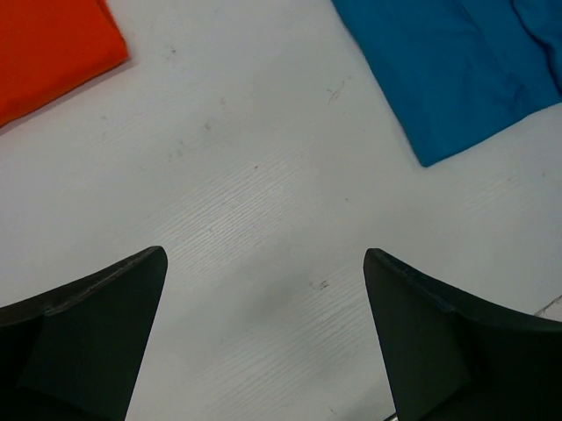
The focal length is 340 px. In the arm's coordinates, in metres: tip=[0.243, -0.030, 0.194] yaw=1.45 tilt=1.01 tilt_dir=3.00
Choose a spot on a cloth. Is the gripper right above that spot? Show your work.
Cloth: pixel (57, 43)
Where the gripper would land: (266, 257)
Error right in the picture ≈ -0.195 m
Error up in the picture ≈ 0.197 m
Picture right, in the arm's axes = (cos(yaw), sin(yaw)) = (cos(1.45), sin(1.45)) = (0.121, 0.993)
Picture up, in the arm's axes = (-sin(yaw), cos(yaw)) = (-0.993, 0.121)
Move = error right * picture right + error up * picture up = -0.195 * (0.121, 0.993) + 0.197 * (-0.993, 0.121) = (-0.219, -0.170) m
Target = tip + move = (0.243, -0.030) + (-0.219, -0.170) = (0.024, -0.200) m
Length of the move = sqrt((-0.219)^2 + (-0.170)^2) = 0.277 m
Lined up (within 0.02 m)? 0.277 >= 0.02, so no
